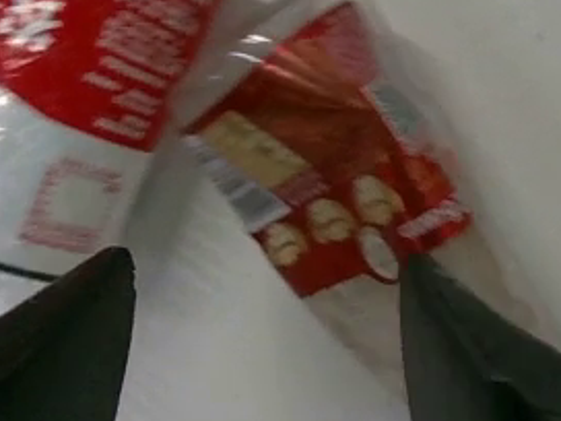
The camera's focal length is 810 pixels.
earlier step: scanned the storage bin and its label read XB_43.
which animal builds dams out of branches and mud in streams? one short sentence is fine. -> beavers build dams out of branches and mud.
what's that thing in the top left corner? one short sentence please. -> it's a plastic package with a red section and white lettering.
Camera-to-point at (60, 9) range? A rough figure will do. -> approx. 18 cm
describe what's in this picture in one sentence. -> two dark gripper fingers reach over a pale surface where a couple of shiny plastic packages with red printing are lying.
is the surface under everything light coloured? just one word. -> yes
I'd like the distance from the camera to the surface at (456, 203). A rough figure will do. -> approx. 17 cm
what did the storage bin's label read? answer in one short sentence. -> the storage bin's label read XB_43.
